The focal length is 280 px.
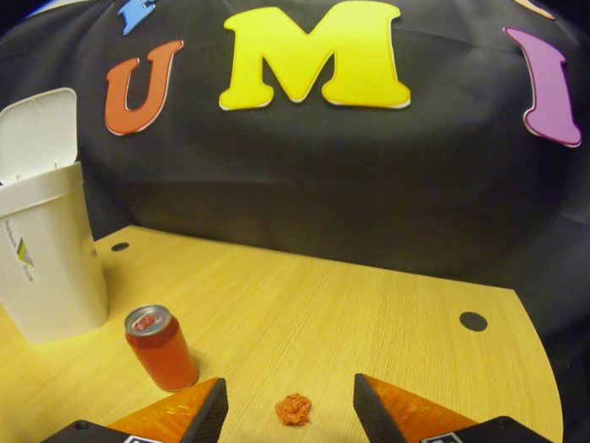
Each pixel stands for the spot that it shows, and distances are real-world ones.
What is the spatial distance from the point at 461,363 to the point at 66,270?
1.909 feet

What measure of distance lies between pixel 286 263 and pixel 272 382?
318mm

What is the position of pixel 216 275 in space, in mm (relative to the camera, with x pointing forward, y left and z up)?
(502, 155, -118)

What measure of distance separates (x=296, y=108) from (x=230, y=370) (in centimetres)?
48.6

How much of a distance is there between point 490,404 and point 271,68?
27.40 inches

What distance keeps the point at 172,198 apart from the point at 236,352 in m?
0.475

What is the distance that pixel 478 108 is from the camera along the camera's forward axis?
1.104ft

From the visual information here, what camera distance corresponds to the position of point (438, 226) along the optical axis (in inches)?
17.83

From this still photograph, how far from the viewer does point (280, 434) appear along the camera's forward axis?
0.190 m

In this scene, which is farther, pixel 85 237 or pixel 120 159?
pixel 120 159

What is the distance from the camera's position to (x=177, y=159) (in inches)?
22.53

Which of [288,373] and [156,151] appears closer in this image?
[288,373]

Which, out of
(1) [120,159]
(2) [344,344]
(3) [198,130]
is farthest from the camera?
(1) [120,159]

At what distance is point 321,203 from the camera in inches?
20.29

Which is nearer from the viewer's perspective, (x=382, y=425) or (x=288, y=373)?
(x=382, y=425)

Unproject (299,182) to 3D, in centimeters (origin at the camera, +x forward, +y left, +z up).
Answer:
(51.1, -0.8, 8.6)

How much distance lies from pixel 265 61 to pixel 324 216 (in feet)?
1.229

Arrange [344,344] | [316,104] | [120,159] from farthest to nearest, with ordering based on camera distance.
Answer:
[120,159] > [316,104] > [344,344]

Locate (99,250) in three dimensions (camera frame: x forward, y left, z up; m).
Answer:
(0.608, 0.549, -0.068)

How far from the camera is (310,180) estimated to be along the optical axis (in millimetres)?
501

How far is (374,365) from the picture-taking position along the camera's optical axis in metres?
0.289

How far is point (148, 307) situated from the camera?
9.58 inches

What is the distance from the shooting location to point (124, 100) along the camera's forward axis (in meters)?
0.565
